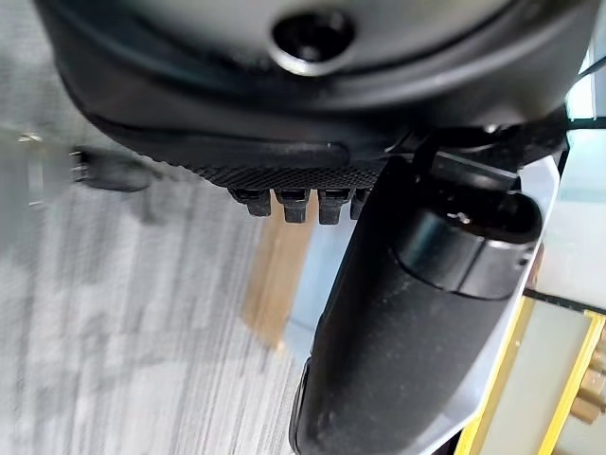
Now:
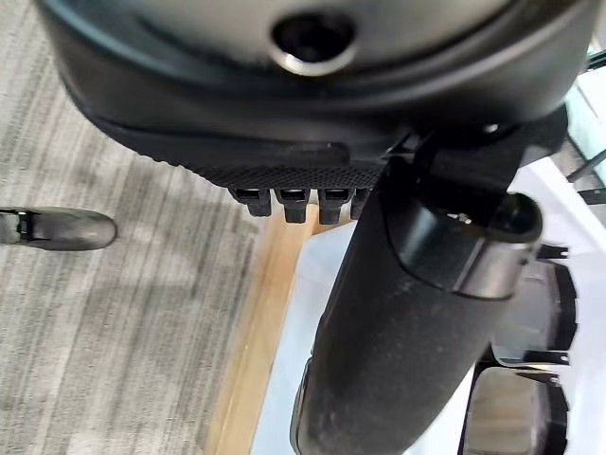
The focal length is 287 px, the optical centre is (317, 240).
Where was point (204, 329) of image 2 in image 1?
[237, 220]
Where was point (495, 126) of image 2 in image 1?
on the gripper
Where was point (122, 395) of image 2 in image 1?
[178, 269]
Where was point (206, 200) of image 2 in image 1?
hidden
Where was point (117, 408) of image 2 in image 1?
[175, 278]
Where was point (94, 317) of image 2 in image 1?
[150, 205]
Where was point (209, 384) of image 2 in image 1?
[241, 263]
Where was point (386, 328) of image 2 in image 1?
on the gripper
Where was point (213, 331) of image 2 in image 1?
[243, 222]
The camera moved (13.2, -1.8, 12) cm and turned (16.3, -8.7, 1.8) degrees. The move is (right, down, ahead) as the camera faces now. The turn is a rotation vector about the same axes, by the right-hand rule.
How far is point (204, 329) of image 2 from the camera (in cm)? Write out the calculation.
Match in image 1: (237, 220)
Lens distortion: small
Corrected for the turn = (237, 220) rotated by (-16.3, 8.7, -1.8) degrees = (282, 304)
Parallax in x = 282 - 204 = 78 px
Pixels from centre = 282 - 317 = -35 px
Depth = (focal length * move right - pixels from centre * move ahead) / parallax = (287 * 13.2 - (-35) * 12) / 78 = (3788.4 - (-420)) / 78 = 4208.4 / 78 = 54.0 cm
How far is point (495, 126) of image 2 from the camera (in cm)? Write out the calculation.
Match in image 1: it moves with the camera, so can't triangulate
Depth by eye ≈ 5.6 cm
